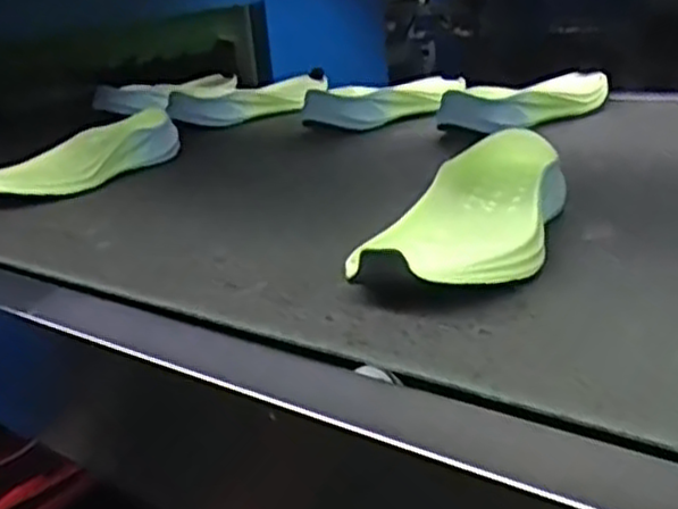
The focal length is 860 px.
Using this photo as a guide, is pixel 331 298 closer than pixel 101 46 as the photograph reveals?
Yes

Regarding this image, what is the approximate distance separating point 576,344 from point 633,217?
0.219m

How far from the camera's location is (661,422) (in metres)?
0.339

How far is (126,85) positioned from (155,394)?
0.515 m

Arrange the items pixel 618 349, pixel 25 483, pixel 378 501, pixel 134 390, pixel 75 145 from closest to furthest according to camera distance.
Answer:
pixel 618 349 < pixel 378 501 < pixel 75 145 < pixel 134 390 < pixel 25 483

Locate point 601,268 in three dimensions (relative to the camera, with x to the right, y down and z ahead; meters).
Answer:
(0.157, 0.009, 0.512)

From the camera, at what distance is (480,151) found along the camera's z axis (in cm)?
63.0

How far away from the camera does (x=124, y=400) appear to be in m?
1.156

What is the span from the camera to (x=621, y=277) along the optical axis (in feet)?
1.619

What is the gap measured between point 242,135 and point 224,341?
608mm

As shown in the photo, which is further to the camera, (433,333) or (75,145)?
(75,145)

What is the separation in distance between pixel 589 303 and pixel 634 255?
0.091 m

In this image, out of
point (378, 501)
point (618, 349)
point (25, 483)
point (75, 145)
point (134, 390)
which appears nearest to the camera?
point (618, 349)

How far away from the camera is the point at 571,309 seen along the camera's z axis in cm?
45.5

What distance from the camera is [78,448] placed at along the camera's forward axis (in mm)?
1179

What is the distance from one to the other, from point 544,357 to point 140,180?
57.3 cm

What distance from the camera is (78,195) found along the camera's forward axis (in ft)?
2.742

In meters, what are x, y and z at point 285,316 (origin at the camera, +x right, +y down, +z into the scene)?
(-0.030, 0.035, 0.479)

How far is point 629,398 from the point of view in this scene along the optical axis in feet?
1.181

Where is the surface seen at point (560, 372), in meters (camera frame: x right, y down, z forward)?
(0.101, 0.053, 0.388)

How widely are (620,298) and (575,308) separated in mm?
29

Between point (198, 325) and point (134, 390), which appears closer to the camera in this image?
point (198, 325)

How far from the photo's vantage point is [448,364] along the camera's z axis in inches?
15.96
